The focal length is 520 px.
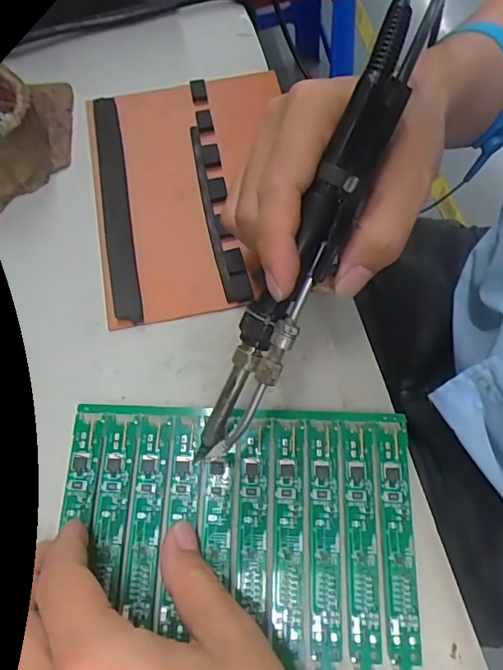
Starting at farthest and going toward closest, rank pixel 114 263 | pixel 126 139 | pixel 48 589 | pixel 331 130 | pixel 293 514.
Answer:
pixel 126 139
pixel 114 263
pixel 293 514
pixel 331 130
pixel 48 589

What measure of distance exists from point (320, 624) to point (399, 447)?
8.8 cm

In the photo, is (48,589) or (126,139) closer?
(48,589)

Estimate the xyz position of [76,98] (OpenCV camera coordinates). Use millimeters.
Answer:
(-117, -159, 352)

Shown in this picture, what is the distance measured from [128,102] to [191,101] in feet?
0.149

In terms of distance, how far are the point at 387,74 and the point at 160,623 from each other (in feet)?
0.827

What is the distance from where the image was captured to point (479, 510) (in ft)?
1.355

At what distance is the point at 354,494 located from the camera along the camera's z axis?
25.0cm

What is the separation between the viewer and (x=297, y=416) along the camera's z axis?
265mm

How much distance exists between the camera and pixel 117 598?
0.237 metres

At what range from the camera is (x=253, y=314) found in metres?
0.234

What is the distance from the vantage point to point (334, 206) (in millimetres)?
223

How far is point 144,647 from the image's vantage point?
0.169m

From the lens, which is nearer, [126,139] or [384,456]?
[384,456]

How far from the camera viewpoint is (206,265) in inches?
11.91

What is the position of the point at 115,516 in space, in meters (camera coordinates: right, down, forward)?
(-0.065, 0.086, 0.249)

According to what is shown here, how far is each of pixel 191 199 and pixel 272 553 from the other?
20.5 cm

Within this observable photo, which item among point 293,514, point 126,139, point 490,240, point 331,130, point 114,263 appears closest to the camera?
point 331,130

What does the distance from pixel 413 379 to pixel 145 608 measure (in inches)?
12.74

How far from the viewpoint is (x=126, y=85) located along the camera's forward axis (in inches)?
16.54

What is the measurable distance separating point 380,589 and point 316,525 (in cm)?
3.8

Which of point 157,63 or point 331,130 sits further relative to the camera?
point 157,63

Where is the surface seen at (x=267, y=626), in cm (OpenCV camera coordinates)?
(0.7, 12.8, 23.0)
